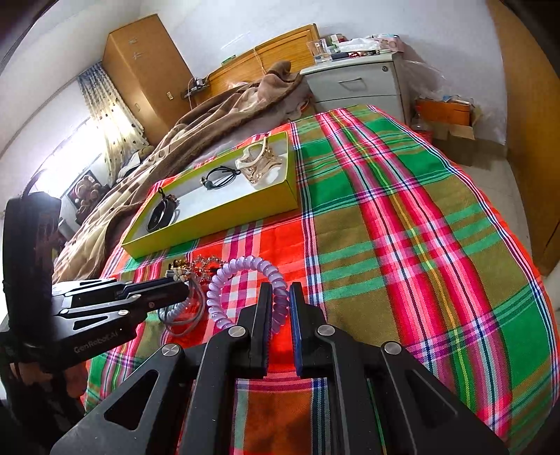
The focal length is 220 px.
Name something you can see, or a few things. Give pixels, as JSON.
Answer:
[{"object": "lilac spiral tie", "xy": [242, 266]}]

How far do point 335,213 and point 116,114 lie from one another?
2842mm

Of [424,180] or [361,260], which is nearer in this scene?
[361,260]

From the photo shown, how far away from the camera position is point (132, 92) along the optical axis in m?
1.469

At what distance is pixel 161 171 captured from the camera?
1.957 feet

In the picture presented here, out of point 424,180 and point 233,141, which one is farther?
point 233,141

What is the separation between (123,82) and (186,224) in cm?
254.5

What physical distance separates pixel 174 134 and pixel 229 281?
56.18 inches

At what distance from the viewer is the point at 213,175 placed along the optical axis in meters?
0.343

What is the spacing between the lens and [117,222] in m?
0.504

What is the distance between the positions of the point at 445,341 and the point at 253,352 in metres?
0.104

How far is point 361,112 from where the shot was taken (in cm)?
32.3

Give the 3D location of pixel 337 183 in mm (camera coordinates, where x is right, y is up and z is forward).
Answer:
(60, 53, 209)

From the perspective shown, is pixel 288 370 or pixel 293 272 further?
pixel 293 272

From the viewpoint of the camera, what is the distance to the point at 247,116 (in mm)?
652

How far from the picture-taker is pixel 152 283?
0.159 meters

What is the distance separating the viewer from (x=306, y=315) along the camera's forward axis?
0.277 feet

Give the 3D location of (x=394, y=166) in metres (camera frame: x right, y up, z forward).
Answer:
(0.122, 0.072, 0.193)
